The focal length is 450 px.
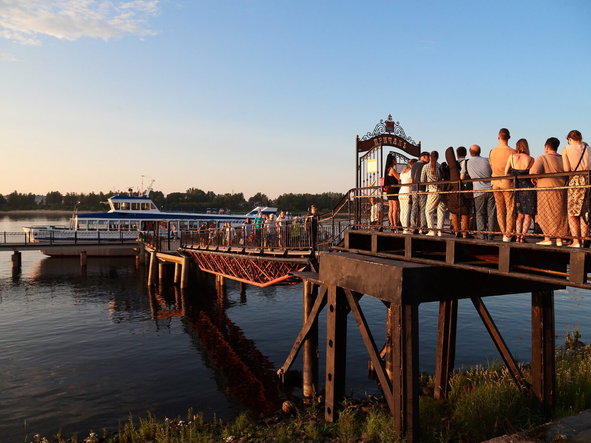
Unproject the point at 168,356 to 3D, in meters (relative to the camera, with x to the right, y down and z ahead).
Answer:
(-4.92, 5.22, 17.60)

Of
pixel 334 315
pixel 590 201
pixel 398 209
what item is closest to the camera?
pixel 590 201

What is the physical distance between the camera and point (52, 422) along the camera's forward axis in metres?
11.9

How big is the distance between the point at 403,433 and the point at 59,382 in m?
11.9

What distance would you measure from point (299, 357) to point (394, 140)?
8.48 m

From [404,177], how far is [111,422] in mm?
9809

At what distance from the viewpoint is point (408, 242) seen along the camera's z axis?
8.53 m

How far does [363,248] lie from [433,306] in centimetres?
1754

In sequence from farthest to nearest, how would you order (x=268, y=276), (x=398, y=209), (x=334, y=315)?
(x=268, y=276) > (x=398, y=209) > (x=334, y=315)

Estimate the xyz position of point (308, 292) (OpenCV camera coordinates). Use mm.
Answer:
(378, 2061, 13059)

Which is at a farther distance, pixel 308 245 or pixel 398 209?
pixel 308 245

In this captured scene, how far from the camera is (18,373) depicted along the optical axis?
15793 mm

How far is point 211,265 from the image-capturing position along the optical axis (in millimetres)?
27777

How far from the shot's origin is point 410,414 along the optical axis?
7.84 metres

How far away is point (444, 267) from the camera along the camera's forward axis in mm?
7886

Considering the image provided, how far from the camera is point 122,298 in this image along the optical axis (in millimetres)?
29986

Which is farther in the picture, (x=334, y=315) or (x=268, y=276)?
(x=268, y=276)

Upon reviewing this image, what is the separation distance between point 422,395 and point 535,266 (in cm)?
603

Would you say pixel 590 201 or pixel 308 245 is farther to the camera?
pixel 308 245

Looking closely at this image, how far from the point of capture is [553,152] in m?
7.09

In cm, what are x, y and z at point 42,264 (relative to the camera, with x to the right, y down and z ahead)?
(-2573, 441, 4638)

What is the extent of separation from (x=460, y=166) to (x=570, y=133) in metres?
2.24

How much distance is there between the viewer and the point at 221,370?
632 inches
